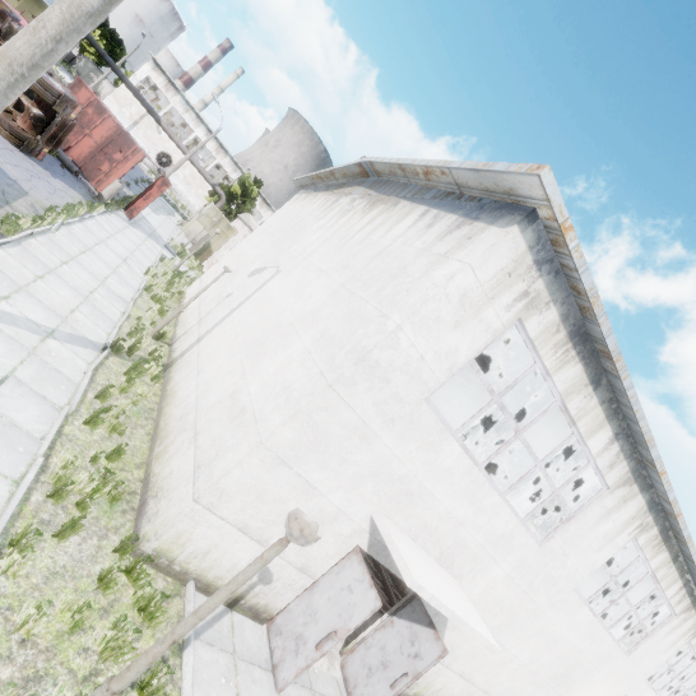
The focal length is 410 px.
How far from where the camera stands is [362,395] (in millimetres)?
6339

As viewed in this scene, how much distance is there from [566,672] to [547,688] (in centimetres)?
76

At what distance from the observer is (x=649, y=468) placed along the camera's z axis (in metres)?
9.36

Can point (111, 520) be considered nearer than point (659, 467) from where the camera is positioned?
Yes

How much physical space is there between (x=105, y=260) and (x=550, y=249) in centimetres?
1442

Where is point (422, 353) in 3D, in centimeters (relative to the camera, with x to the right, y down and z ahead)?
(117, 8, 641)

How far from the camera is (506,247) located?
620 cm

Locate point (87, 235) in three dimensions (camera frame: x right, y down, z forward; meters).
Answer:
(-9.55, -4.15, 14.86)

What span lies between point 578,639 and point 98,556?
12869 millimetres

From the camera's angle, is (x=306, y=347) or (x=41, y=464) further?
(x=306, y=347)

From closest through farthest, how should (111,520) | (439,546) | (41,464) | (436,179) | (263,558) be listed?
(263,558) < (41,464) < (111,520) < (439,546) < (436,179)

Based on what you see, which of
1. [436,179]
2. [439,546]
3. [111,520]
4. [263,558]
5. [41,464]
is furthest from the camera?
[436,179]

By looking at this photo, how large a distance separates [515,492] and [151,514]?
1337 inches

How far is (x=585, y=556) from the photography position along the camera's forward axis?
1014cm

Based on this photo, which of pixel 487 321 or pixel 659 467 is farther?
pixel 659 467

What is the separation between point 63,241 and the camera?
12.5 m

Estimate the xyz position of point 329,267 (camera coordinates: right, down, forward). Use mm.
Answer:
(-447, -1946, 9748)

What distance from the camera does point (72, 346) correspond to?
8.81 meters

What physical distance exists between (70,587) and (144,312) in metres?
10.6

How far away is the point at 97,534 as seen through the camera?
5.86 m

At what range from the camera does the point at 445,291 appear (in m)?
6.13

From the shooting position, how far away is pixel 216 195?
138 feet

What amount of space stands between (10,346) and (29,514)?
3.48m
